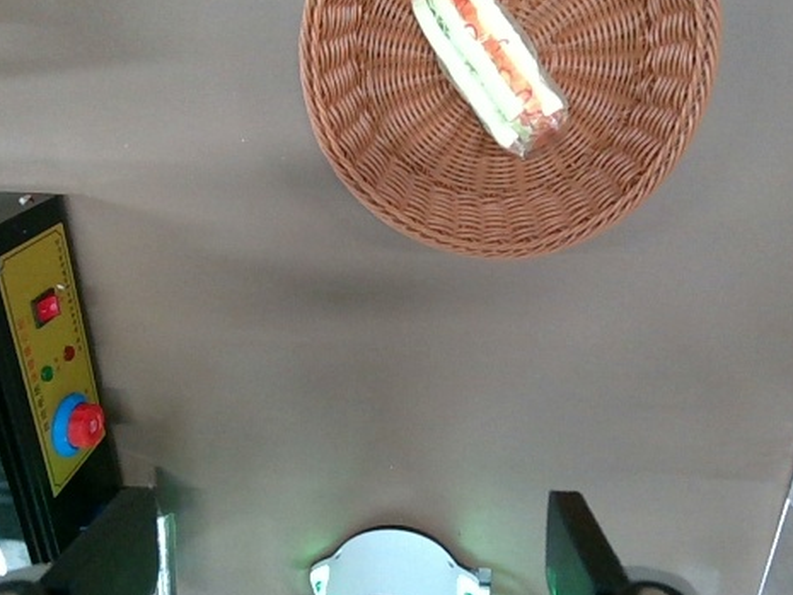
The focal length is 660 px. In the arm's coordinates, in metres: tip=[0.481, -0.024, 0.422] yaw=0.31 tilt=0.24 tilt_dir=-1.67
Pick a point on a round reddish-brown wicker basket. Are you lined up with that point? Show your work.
Round reddish-brown wicker basket: at (369, 161)
Spot straight below the gripper: (435, 166)
Gap right in the image: about -0.051 m
Gap up in the image: about 0.009 m
Image right, in the arm's axes = (cos(yaw), sin(yaw)) = (cos(0.31), sin(0.31)) = (0.952, 0.305)
Image up, in the arm's axes = (-sin(yaw), cos(yaw)) = (-0.305, 0.952)
Move = gap right * image right + gap up * image up = -0.051 * (0.952, 0.305) + 0.009 * (-0.305, 0.952) = (-0.051, -0.007) m
Target = tip + move = (0.481, -0.024) + (-0.051, -0.007) = (0.430, -0.031) m
Distance to move = sqrt((-0.051)^2 + (-0.007)^2) = 0.051 m
Lined up (within 0.02 m)? 0.051 >= 0.02, so no
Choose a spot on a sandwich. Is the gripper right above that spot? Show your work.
Sandwich: at (488, 55)
Spot straight below the gripper: (435, 166)
Gap right in the image: about 0.038 m
Gap up in the image: about 0.090 m
Image right, in the arm's axes = (cos(yaw), sin(yaw)) = (cos(0.31), sin(0.31)) = (0.952, 0.305)
Image up, in the arm's axes = (-sin(yaw), cos(yaw)) = (-0.305, 0.952)
Move = gap right * image right + gap up * image up = 0.038 * (0.952, 0.305) + 0.090 * (-0.305, 0.952) = (0.009, 0.097) m
Target = tip + move = (0.481, -0.024) + (0.009, 0.097) = (0.490, 0.073) m
Distance to move = sqrt(0.009^2 + 0.097^2) = 0.097 m
Lined up (within 0.02 m)? 0.097 >= 0.02, so no
